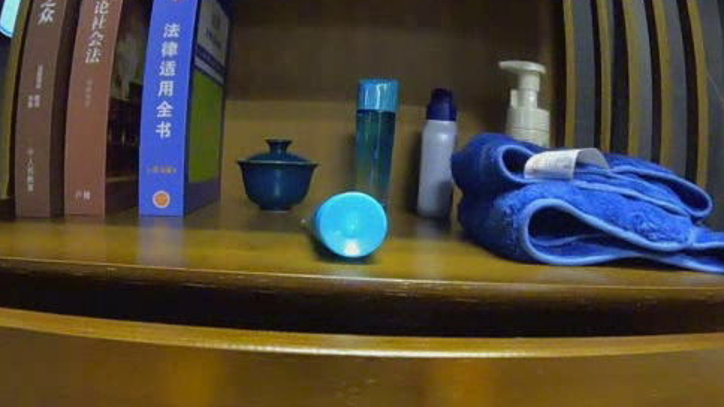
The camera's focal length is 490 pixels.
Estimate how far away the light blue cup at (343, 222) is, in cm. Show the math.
Real size ≈ 3.6 cm
Edge pixels: (314, 210), (385, 239)
Apparent size = √((385 − 314)² + (239 − 210)²) = 77 px
Distance from the camera = focal length × real size ÷ apparent size = 490 × 3.6 ÷ 77 = 22.9 cm
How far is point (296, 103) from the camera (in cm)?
50.8
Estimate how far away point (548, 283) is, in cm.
20.0
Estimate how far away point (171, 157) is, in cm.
35.9
